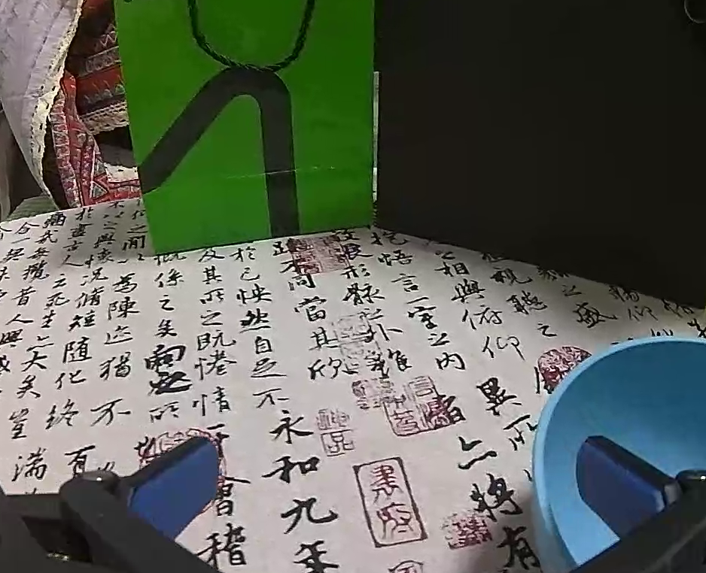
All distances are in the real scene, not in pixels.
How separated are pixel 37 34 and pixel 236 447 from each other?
0.787m

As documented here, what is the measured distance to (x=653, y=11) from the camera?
0.892ft

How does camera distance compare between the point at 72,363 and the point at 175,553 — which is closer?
the point at 175,553

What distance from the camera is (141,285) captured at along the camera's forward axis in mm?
389

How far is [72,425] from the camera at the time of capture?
10.99 inches

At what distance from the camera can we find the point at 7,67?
2.486ft

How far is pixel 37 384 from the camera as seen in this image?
30.5 centimetres

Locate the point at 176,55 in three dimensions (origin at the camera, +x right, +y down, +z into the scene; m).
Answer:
(-0.121, -0.155, 0.345)

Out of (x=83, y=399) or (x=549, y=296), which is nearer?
(x=83, y=399)

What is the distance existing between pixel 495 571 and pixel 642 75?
290 mm

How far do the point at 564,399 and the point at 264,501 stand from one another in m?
0.140

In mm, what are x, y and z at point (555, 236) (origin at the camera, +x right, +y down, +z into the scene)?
(144, -36, 382)

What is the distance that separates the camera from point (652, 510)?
9.4 centimetres

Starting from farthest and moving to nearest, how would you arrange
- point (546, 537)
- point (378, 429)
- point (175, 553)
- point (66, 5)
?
point (66, 5), point (378, 429), point (546, 537), point (175, 553)

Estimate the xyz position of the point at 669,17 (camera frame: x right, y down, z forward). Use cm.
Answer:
(18.4, -16.3, 26.9)

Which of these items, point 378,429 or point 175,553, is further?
point 378,429

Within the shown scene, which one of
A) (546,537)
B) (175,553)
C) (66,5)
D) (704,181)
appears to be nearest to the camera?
(175,553)

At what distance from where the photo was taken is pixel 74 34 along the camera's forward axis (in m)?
0.767

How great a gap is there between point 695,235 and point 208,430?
329 mm

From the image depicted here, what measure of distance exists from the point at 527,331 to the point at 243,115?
242 millimetres

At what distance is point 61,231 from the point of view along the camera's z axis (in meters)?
0.465

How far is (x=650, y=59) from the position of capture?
0.947ft

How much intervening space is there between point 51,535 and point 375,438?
201 mm
